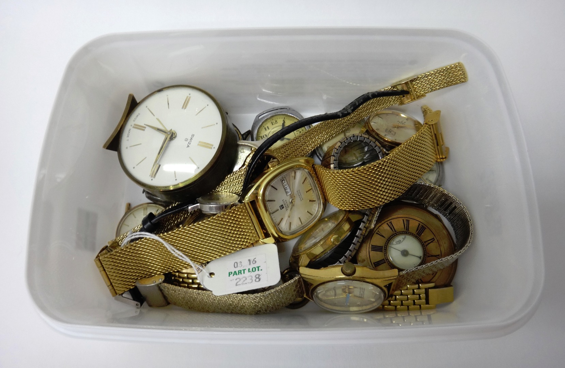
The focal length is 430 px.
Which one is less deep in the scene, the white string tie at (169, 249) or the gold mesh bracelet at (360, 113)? The white string tie
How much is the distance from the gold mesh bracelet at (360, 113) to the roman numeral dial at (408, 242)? 7.2 cm
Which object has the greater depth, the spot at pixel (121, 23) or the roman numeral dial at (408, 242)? The spot at pixel (121, 23)
